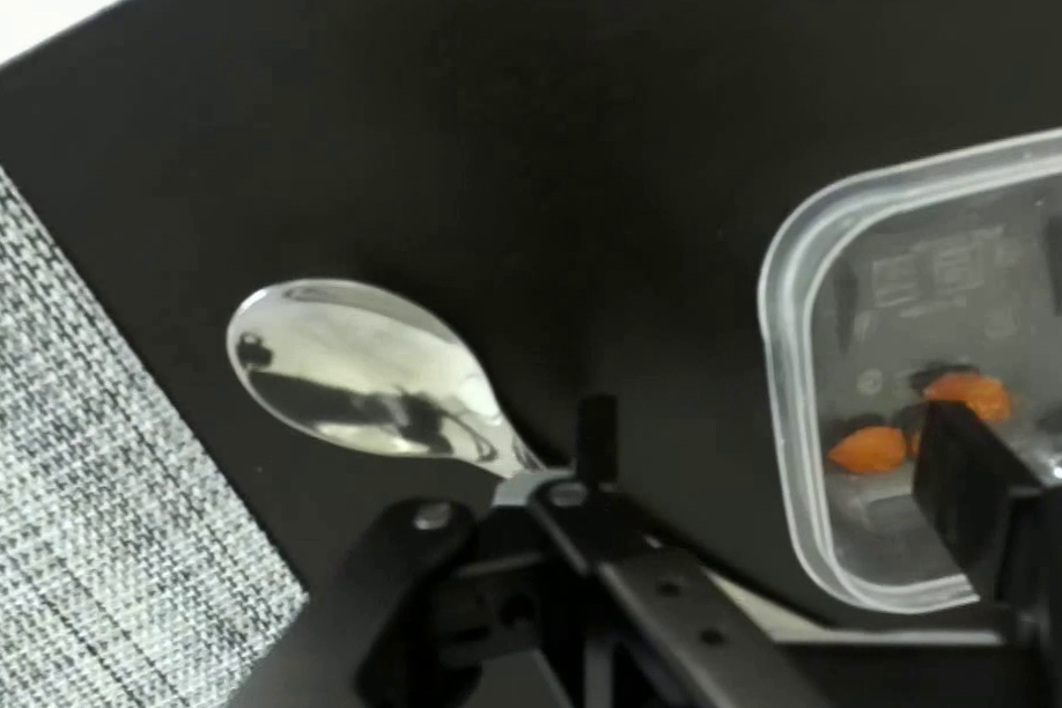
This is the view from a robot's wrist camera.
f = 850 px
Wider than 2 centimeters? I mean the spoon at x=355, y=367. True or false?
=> true
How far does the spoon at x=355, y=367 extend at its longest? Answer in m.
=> 0.052 meters
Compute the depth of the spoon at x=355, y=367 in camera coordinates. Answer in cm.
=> 16.1 centimeters
